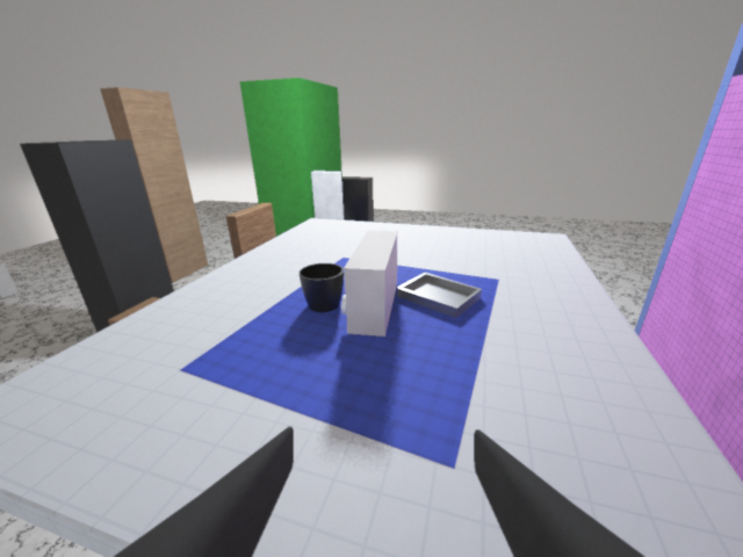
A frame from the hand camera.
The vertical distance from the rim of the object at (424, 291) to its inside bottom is 1.0 cm.
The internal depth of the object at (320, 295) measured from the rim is 4.7 cm.
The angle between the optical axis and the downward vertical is 66°.
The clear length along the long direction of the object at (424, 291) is 8.5 cm.
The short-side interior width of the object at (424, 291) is 6.2 cm.
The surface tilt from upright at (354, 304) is 0°.
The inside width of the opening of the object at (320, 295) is 5.3 cm.
